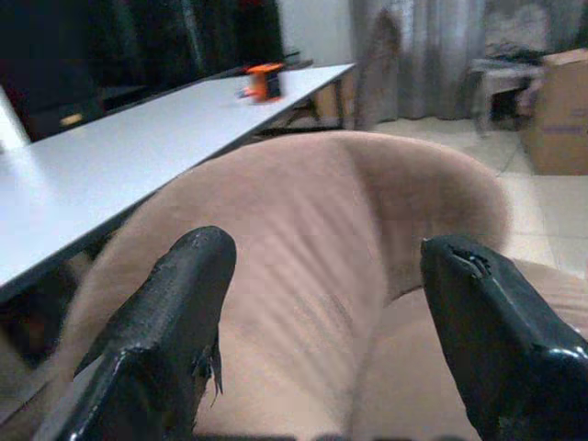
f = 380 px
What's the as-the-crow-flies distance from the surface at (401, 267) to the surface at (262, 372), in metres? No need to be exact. 0.47 m
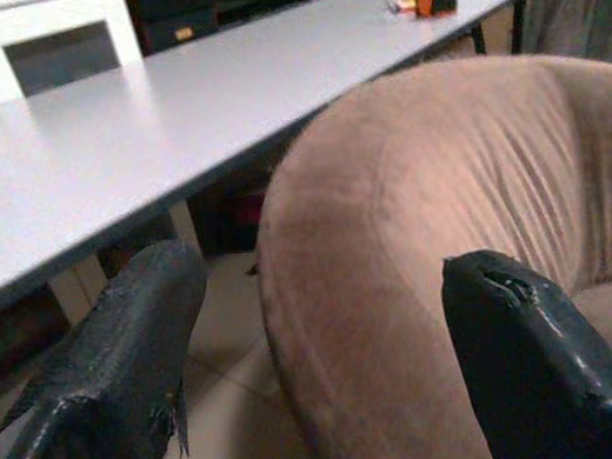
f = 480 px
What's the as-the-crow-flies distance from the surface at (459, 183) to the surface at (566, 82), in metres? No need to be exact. 0.31 m
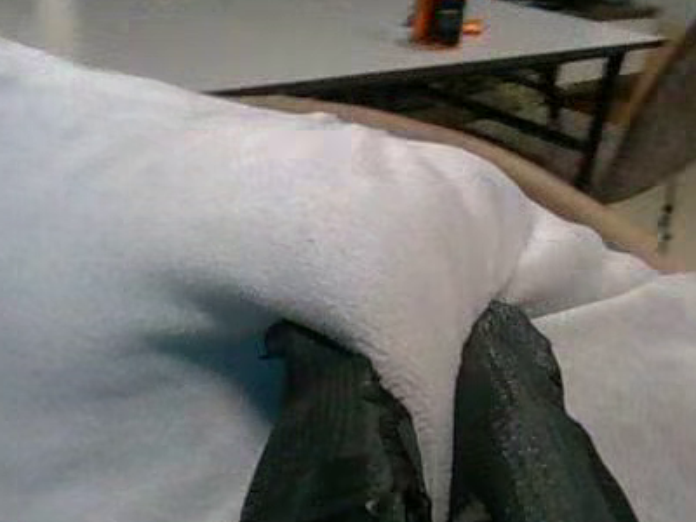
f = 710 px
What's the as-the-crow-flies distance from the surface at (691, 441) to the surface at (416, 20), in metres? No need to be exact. 1.01 m
